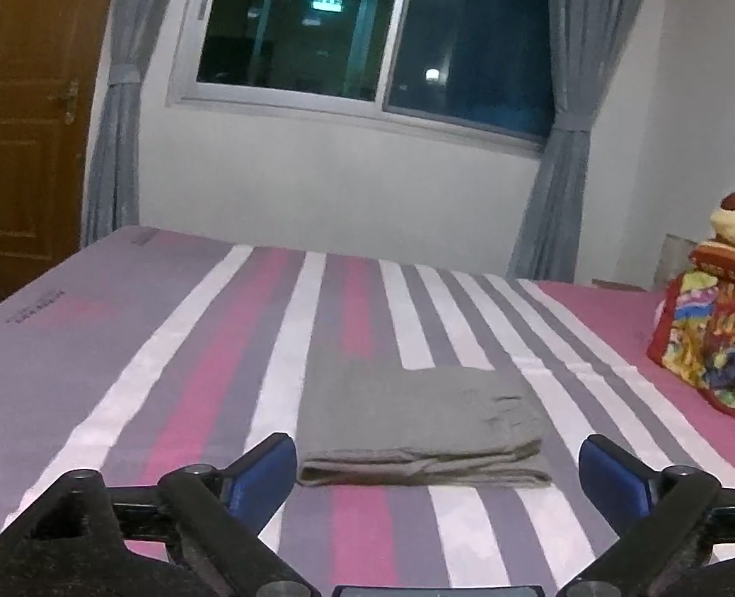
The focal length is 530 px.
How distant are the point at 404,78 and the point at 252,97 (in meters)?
0.621

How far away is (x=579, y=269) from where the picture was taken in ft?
7.312

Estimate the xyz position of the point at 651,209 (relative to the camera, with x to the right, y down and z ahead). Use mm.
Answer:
(1189, -390, 1991)

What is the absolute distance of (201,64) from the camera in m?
1.944

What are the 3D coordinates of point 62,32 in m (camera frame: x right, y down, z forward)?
(-1.316, -1.103, 1.745)

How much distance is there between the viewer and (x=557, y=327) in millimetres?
1105

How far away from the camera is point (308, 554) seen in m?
0.411

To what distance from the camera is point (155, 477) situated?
18.85 inches

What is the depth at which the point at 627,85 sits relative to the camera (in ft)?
6.579

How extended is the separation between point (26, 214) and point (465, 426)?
86.07 inches

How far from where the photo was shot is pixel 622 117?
6.712 feet

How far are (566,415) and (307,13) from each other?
6.201 feet

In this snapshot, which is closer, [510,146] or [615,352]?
[615,352]

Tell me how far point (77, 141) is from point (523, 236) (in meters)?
1.937

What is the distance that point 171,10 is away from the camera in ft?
5.929

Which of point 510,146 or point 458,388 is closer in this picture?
point 458,388

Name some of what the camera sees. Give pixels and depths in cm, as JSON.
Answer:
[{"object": "grey pants", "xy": [422, 426], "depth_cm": 58.5}, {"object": "striped bed", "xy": [85, 363], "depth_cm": 65.9}, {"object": "brown door", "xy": [25, 95], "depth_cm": 180.7}]

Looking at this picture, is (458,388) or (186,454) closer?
(186,454)
